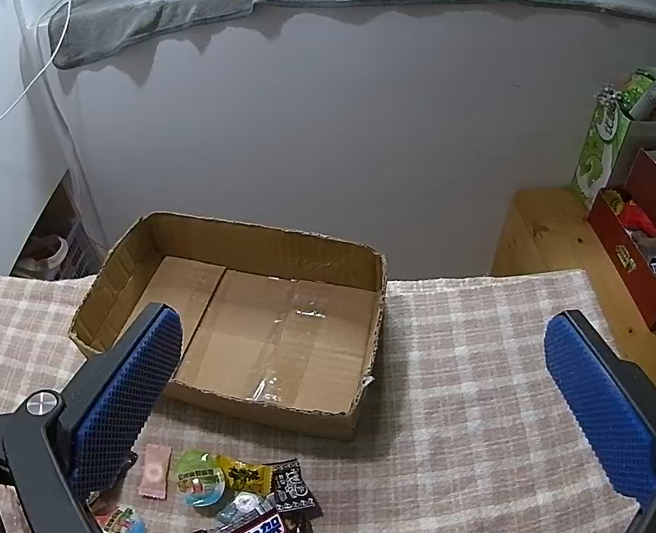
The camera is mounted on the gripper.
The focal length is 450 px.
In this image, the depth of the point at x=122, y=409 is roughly nine centimetres.
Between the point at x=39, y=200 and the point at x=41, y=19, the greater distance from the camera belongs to the point at x=39, y=200.
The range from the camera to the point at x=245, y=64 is sixty-nine centimetres.
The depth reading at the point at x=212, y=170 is eighty-five centimetres.
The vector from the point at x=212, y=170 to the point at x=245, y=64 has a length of twenty-four centimetres.
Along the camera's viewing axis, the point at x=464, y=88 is seventy-three centimetres out.
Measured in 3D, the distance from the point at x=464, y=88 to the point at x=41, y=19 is eighty centimetres.
